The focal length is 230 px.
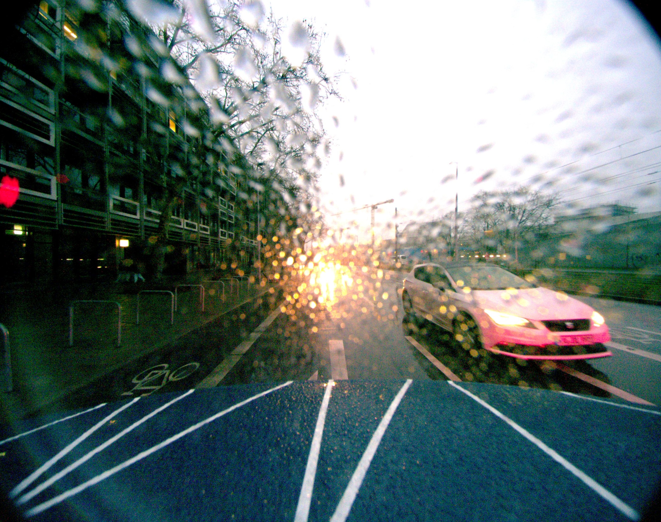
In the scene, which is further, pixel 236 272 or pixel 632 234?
pixel 632 234

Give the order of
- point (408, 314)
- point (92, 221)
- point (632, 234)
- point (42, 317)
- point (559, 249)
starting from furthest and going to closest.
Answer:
1. point (559, 249)
2. point (632, 234)
3. point (92, 221)
4. point (42, 317)
5. point (408, 314)

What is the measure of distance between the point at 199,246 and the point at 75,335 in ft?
65.3

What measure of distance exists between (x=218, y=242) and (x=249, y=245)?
38.4ft

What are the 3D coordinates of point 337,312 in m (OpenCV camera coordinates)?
(0.17, 1.58, 7.54)

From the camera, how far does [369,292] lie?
448 inches

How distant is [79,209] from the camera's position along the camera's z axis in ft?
42.8

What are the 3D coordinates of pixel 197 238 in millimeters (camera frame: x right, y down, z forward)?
(-13464, -2501, 23322)

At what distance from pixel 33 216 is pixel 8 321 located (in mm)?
6447

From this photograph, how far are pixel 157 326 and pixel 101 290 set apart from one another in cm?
1024

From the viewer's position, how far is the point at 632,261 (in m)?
31.6

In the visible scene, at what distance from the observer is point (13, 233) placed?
13.4 meters

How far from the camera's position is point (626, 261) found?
27685mm

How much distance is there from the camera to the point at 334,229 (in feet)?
207

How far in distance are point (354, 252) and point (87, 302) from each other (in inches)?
2573

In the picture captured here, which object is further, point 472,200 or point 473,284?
point 472,200

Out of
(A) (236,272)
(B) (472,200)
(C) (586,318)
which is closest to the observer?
(C) (586,318)

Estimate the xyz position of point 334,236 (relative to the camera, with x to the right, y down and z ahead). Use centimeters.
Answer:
(87, -720, 6226)

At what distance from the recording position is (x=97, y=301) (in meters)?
9.55

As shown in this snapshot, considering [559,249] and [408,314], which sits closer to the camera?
[408,314]

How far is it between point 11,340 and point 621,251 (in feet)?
182

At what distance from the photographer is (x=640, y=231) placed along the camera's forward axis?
101ft

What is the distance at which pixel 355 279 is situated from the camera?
19574mm
